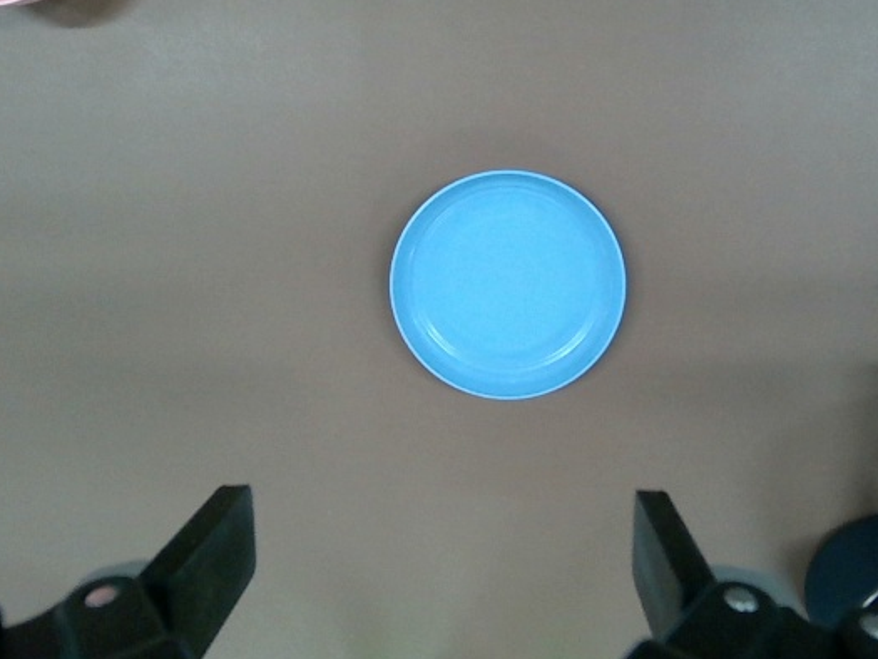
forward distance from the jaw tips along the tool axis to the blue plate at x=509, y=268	40 cm
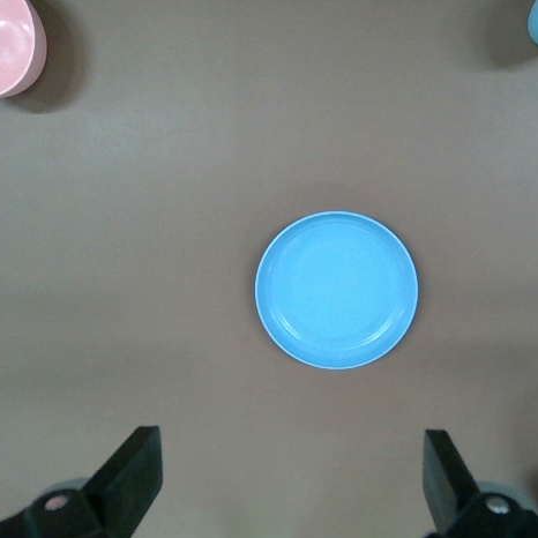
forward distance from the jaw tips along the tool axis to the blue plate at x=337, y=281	40 cm
